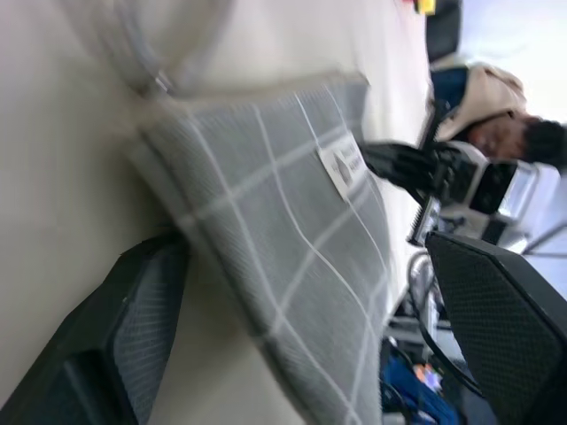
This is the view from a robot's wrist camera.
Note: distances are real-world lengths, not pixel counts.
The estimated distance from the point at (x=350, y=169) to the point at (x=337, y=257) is 48 mm.
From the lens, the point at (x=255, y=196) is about 90 mm away.
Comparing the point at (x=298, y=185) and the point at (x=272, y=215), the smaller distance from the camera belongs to the point at (x=272, y=215).
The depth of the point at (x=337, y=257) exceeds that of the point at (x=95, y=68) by 57 mm.
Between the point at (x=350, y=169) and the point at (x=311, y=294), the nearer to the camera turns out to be the point at (x=311, y=294).
